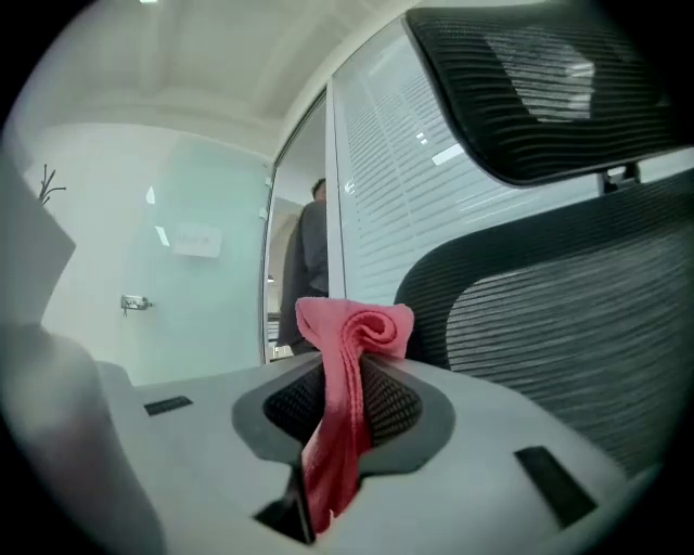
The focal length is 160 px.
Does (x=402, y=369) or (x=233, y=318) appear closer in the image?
(x=402, y=369)

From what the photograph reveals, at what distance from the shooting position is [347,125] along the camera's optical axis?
0.432m

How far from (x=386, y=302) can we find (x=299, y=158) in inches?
57.88

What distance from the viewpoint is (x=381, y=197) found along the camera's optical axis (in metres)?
0.296

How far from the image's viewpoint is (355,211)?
349mm

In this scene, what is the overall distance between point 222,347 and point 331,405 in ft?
3.608

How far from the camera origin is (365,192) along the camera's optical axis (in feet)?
1.086

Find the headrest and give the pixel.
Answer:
(542, 98)

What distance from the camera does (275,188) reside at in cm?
126.9

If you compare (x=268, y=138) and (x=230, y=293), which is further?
(x=268, y=138)

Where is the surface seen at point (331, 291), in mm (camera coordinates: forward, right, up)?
(372, -39, -43)

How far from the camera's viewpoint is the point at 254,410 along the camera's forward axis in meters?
0.041

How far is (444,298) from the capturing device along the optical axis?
0.398 ft

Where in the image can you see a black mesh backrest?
(565, 325)

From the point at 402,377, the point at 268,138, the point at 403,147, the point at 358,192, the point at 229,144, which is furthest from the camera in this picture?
the point at 268,138

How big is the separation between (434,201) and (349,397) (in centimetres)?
25.7

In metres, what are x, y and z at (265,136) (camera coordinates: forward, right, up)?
(1.368, -0.915, 1.502)

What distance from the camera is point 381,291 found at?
27.3 cm

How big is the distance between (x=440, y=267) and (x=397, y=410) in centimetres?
10.8
